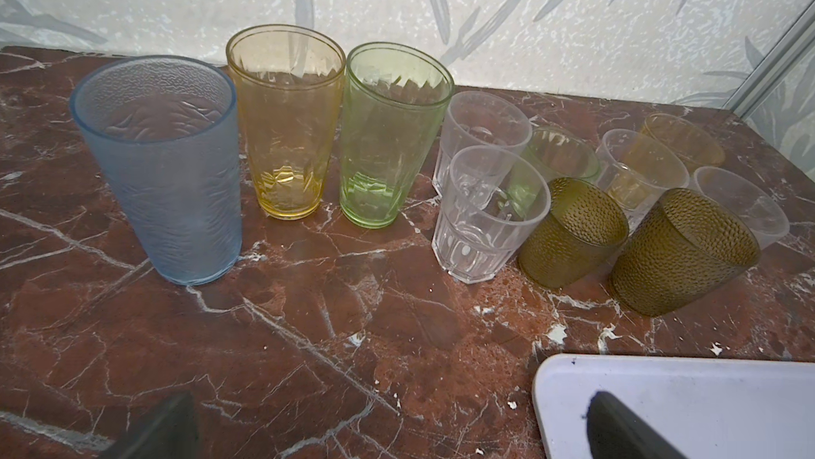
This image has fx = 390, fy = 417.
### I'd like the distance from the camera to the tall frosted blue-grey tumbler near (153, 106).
around 25.9 cm

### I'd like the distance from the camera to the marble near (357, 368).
around 28.2 cm

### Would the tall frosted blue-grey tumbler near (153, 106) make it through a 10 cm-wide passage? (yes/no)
yes

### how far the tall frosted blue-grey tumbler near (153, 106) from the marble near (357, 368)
around 22.0 cm

